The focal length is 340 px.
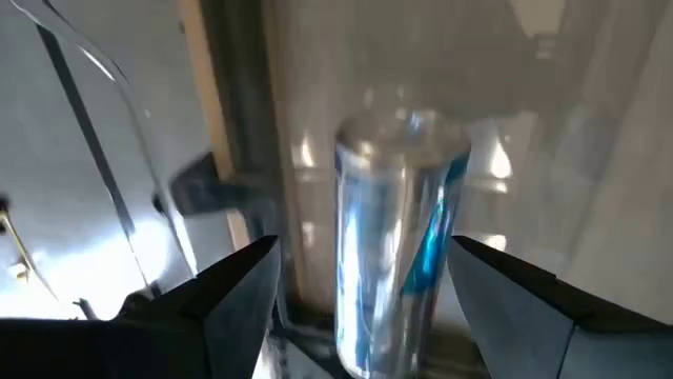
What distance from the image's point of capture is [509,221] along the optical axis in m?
0.17

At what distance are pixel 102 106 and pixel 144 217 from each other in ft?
0.28

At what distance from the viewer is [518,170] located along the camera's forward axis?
158 mm

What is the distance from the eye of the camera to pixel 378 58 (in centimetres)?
14.9

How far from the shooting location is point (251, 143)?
183 millimetres

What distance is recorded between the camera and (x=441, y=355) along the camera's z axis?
8.81 inches

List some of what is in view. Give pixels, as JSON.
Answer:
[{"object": "blue-and-silver can", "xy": [391, 247]}]

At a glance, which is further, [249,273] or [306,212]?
[306,212]

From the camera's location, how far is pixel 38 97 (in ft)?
0.72

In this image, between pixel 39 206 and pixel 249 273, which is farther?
pixel 39 206

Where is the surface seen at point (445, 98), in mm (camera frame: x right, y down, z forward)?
(47, -42, 150)

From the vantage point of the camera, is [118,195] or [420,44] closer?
[420,44]

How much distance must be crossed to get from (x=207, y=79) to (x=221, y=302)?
0.13m

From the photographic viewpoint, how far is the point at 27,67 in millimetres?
207

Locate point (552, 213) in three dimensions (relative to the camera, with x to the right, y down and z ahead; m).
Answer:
(0.104, 0.010, 0.164)

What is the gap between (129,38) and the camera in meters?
0.18

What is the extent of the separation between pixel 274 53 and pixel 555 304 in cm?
14.8

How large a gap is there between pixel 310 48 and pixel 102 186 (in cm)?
19.6
